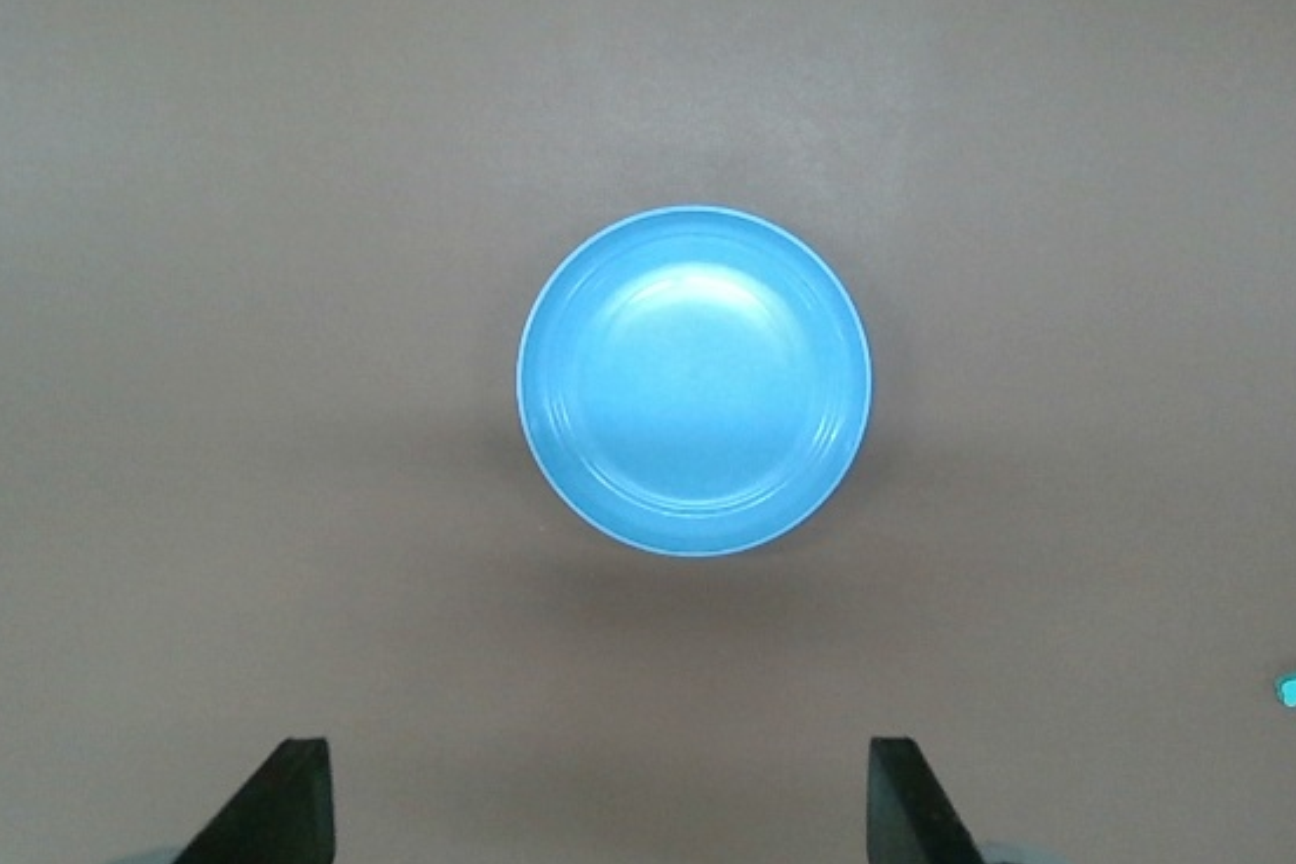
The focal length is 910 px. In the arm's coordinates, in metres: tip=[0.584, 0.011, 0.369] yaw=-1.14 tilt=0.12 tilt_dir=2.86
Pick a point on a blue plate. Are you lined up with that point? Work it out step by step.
Blue plate: at (691, 362)
Spot straight below the gripper: (693, 404)
Gap right in the picture ≈ -0.001 m
Gap up in the picture ≈ 0.025 m
Picture right, in the arm's axes = (cos(yaw), sin(yaw)) = (cos(-1.14), sin(-1.14)) = (0.418, -0.909)
Picture up, in the arm's axes = (-sin(yaw), cos(yaw)) = (0.909, 0.418)
Move = gap right × picture right + gap up × picture up = -0.001 × (0.418, -0.909) + 0.025 × (0.909, 0.418) = (0.022, 0.011) m
Target = tip + move = (0.584, 0.011) + (0.022, 0.011) = (0.606, 0.022) m
Length of the move = √(0.022² + 0.011²) = 0.025 m
Lined up (within 0.02 m)? 0.025 ≥ 0.02, so no
